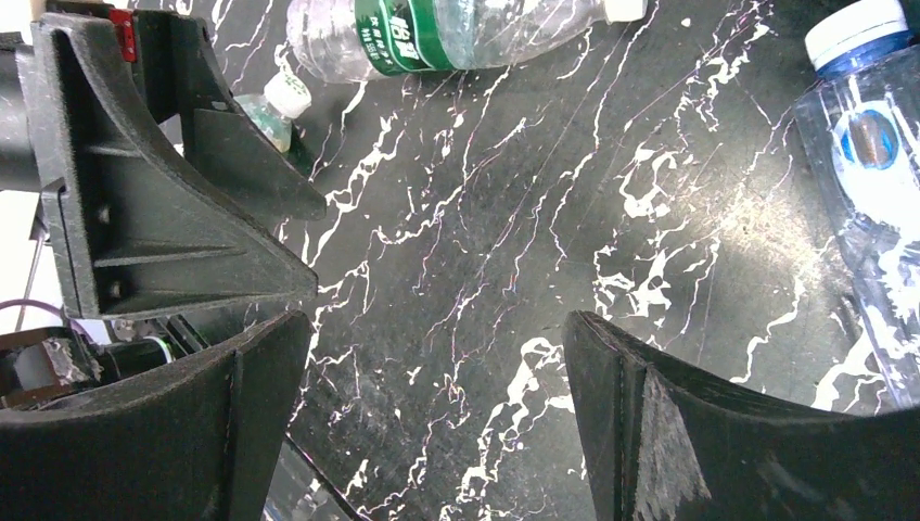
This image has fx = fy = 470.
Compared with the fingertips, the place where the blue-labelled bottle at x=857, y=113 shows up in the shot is higher.
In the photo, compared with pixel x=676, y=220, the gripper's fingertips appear lower.
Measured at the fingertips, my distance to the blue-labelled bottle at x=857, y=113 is 9 inches.
